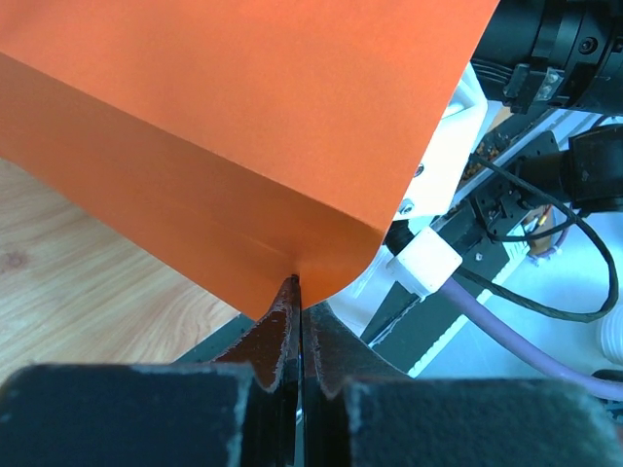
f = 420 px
The range from the camera to the point at [274, 68] is 93 mm.
The depth of the point at [489, 253] is 501 mm.
The point at [370, 196] sits 84 mm from the camera.
For the point at [415, 71] versus the point at [248, 302], closer to the camera is the point at [415, 71].
For the point at [545, 47] versus the point at [265, 52], closer to the camera is the point at [265, 52].
Going straight from the point at [248, 302] to the point at [545, 47] covers 147 mm.
